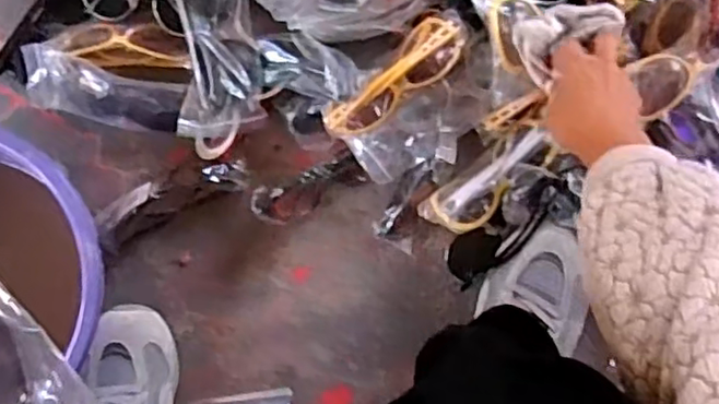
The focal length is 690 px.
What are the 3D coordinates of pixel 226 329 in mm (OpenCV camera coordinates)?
(-131, 126, 685)

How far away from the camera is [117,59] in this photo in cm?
70.1

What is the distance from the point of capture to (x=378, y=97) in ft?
2.08

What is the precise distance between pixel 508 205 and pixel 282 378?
276 millimetres

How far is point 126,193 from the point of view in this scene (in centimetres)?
70.5

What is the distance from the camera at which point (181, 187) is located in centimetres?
68.2

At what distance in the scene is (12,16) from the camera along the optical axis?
72.7 centimetres

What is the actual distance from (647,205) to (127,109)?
0.50 metres

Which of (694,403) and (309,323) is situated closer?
(694,403)

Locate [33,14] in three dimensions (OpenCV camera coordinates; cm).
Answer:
(-33.9, -19.5, 72.0)

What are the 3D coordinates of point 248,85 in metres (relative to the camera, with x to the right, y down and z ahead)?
(-0.106, -0.111, 0.660)

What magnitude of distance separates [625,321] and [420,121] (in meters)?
0.35

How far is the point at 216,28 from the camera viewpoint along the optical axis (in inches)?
26.29

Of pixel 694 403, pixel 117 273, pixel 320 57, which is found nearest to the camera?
pixel 694 403

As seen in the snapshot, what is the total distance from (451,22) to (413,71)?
0.195 ft

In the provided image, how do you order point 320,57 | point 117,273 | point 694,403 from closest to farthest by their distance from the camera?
point 694,403 → point 320,57 → point 117,273

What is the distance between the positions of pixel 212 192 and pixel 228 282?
0.09 m

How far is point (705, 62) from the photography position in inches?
24.81

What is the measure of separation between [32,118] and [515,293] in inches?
20.53

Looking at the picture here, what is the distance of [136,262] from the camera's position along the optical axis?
0.69 meters

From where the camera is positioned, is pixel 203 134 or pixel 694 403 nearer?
pixel 694 403

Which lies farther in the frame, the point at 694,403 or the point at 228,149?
the point at 228,149

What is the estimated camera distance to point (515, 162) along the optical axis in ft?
2.12
